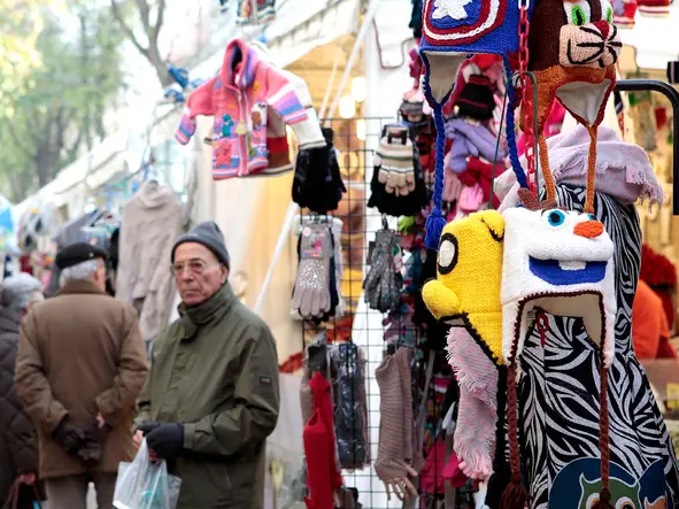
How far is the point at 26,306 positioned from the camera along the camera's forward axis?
28.1ft

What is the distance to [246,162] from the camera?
22.0 ft

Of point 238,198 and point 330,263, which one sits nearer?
point 330,263

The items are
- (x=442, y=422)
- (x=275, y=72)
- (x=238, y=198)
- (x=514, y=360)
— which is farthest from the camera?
(x=238, y=198)

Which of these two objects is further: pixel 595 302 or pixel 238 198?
pixel 238 198

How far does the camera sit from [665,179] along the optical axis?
9.34 metres

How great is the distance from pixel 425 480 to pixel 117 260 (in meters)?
5.78

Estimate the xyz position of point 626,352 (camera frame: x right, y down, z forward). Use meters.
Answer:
(0.72, 0.25, 3.37)

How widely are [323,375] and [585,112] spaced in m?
2.62

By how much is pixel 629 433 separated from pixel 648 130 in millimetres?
5675

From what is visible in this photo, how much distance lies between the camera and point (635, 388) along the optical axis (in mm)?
3345

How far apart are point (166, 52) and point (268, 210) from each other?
430cm

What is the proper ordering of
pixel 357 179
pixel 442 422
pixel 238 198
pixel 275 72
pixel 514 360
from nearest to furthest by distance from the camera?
pixel 514 360 → pixel 442 422 → pixel 275 72 → pixel 357 179 → pixel 238 198

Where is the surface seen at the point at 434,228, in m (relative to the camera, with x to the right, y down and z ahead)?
(0.24, -0.07, 3.32)

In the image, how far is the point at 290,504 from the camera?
7350 millimetres

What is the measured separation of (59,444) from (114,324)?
0.72 metres

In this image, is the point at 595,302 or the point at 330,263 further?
the point at 330,263

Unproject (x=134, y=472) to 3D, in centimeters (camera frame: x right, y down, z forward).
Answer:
(-84, 90, 547)

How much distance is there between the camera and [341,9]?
772cm

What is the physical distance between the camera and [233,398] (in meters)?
5.53

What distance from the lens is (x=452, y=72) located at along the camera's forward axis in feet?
11.0

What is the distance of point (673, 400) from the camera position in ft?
26.7

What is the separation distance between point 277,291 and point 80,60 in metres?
26.1
